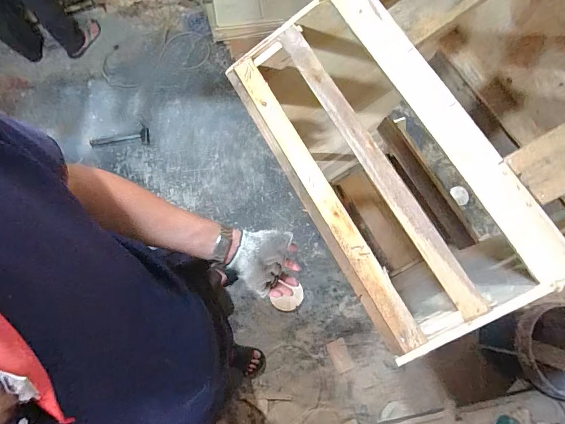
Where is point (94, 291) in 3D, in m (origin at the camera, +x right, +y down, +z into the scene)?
(-0.152, 0.064, 0.269)

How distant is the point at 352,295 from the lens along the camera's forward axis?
1365mm

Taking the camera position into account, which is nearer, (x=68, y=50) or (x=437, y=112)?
(x=437, y=112)

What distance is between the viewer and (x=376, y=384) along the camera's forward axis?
4.181 feet

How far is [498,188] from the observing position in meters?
0.413

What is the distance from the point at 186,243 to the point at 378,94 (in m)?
0.671

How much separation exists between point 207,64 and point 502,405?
183.9 cm

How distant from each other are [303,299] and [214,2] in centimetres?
145.8

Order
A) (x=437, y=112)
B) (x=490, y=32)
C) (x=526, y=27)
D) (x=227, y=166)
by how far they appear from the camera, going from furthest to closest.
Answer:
(x=227, y=166) → (x=490, y=32) → (x=526, y=27) → (x=437, y=112)

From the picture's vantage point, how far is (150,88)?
1.605 meters

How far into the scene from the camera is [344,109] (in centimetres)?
48.2

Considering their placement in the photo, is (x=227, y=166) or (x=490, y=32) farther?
(x=227, y=166)

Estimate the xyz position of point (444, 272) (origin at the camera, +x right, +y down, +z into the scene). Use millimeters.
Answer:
(203, 77, 417)

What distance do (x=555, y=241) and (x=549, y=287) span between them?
0.054 meters

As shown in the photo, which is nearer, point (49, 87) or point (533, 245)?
point (533, 245)

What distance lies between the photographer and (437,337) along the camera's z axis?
0.419 meters

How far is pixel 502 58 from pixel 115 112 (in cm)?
155.5

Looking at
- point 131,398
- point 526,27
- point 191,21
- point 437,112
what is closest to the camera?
point 131,398

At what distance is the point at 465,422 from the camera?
1.074 meters

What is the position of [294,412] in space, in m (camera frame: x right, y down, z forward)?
(0.044, 0.740, 1.226)

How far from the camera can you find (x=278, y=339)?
131.1 cm

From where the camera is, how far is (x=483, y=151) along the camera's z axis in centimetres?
41.9

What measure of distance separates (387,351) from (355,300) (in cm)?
22.5
